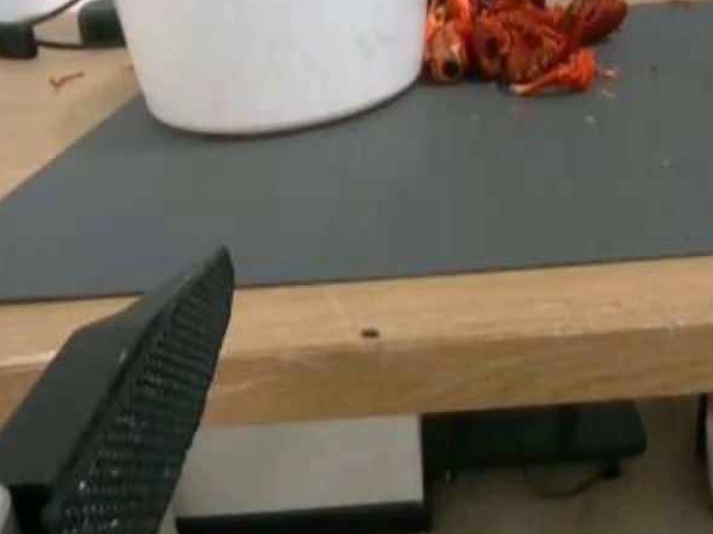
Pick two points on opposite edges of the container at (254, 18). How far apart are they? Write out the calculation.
Actual span ≈ 17.6 cm
Opposite edges: (123, 30), (424, 4)
Span in pixels = √((424 - 123)² + (30 - 4)²) = 302 px
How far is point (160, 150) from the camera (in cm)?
33.5
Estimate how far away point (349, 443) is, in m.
1.08
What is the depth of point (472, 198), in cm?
26.1
